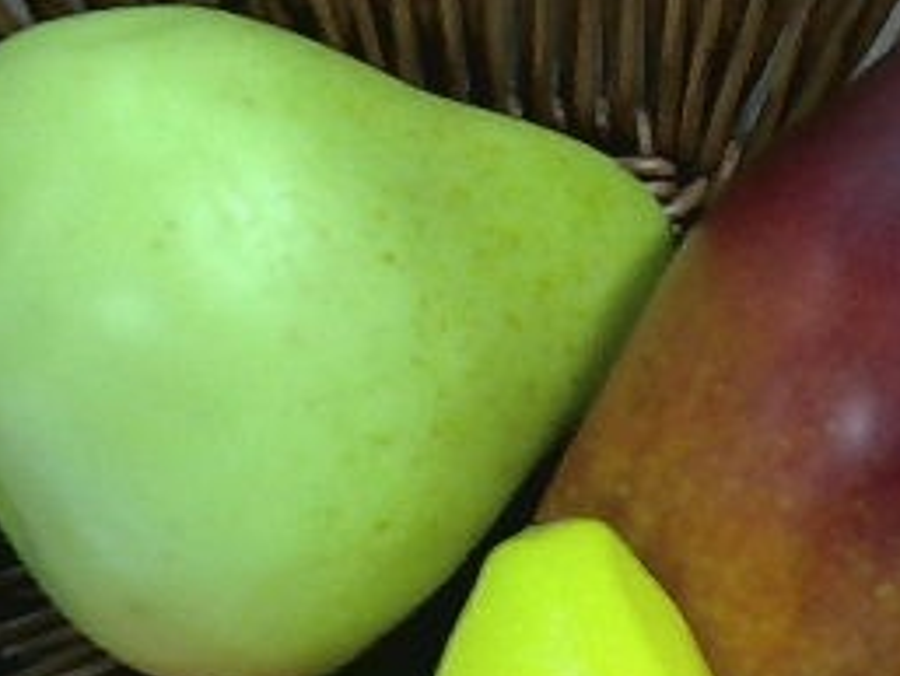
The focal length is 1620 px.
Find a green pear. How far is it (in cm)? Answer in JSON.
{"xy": [250, 313], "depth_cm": 15.9}
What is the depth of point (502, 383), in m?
0.176
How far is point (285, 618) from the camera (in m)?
0.168
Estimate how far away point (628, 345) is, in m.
0.181
